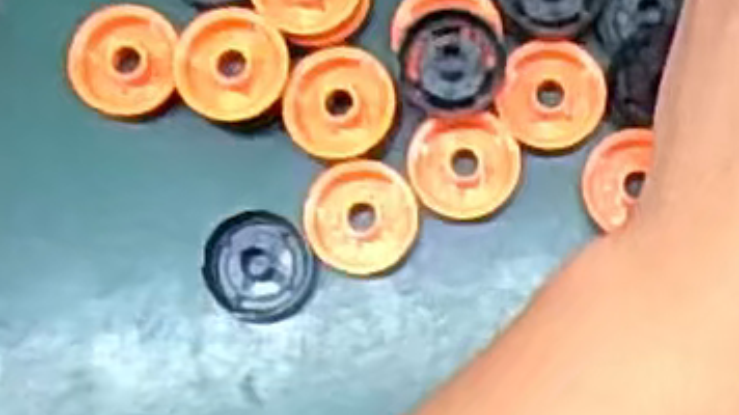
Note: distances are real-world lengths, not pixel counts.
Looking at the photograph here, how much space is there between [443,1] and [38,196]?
10.5 cm

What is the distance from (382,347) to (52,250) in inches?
3.16

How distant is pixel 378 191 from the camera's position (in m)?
0.35

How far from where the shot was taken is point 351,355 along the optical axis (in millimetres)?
349

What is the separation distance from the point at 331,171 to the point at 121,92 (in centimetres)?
5.3

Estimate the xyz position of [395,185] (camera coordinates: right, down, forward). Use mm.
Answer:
(6, -5, 350)

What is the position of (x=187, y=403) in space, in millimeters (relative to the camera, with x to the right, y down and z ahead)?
(-42, 46, 352)

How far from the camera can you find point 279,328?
0.35 metres

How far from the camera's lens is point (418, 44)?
0.35m

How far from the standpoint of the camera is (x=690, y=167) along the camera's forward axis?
29.3 centimetres

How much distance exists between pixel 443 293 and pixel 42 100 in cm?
10.5

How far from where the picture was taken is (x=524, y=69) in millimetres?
349

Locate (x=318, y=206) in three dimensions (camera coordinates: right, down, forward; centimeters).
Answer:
(-1.2, 0.0, 34.8)

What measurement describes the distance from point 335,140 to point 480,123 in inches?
1.34

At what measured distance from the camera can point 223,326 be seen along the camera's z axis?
0.35m

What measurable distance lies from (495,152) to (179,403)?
3.70 inches

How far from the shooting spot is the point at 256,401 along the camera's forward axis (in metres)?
0.35

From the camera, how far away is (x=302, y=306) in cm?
35.3
